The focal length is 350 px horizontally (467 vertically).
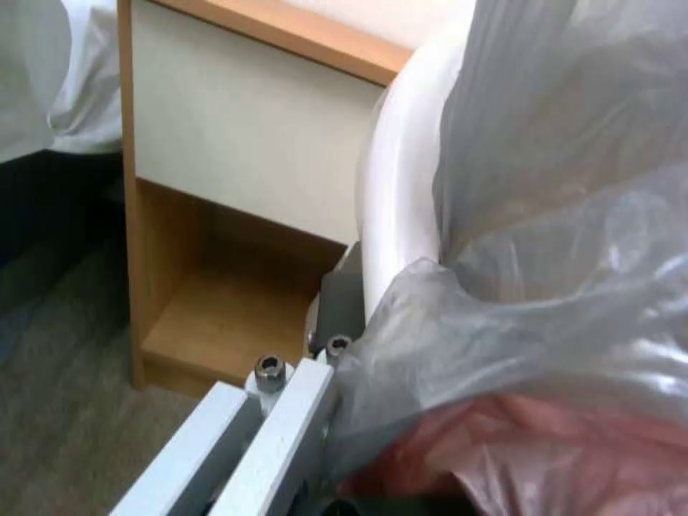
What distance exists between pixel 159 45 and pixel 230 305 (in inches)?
14.15

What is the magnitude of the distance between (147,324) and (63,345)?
0.159 m

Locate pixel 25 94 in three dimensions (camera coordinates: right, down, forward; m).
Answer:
(-0.227, -0.086, 0.249)

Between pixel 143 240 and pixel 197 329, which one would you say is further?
pixel 197 329

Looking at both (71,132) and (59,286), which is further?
(59,286)

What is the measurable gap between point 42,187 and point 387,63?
40.7 centimetres

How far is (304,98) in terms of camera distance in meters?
0.367

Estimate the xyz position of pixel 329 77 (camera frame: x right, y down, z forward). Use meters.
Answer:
(-0.015, -0.135, 0.357)

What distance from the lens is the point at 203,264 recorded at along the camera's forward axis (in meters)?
0.692

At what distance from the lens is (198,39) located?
0.352 meters

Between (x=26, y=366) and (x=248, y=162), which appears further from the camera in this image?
(x=26, y=366)

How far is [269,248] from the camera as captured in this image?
0.785 meters

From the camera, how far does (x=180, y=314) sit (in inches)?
22.96

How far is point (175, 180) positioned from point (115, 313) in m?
0.330

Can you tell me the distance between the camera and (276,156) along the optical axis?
39.3cm

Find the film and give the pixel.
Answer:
(560,251)

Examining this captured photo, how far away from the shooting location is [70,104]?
37.6cm

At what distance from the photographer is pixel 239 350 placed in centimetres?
56.9
